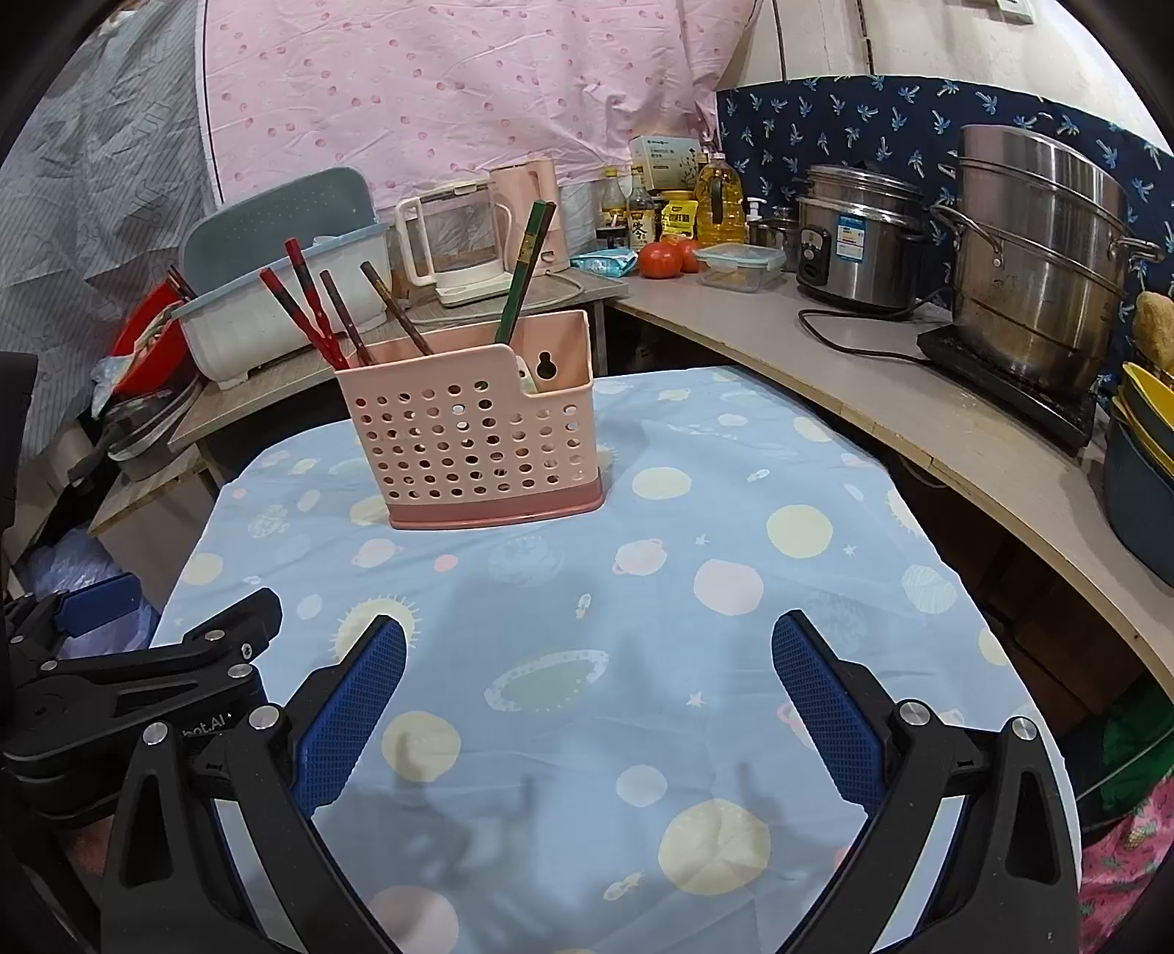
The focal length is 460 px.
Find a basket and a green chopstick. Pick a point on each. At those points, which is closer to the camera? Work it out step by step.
Basket: at (462, 448), depth ≈ 32.4 cm
Green chopstick: at (544, 210), depth ≈ 22.0 cm
Compare the depths: 22.0 < 32.4
Answer: green chopstick
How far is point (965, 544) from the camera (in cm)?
33.9
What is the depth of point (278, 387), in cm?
54.5
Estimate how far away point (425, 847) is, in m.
0.168
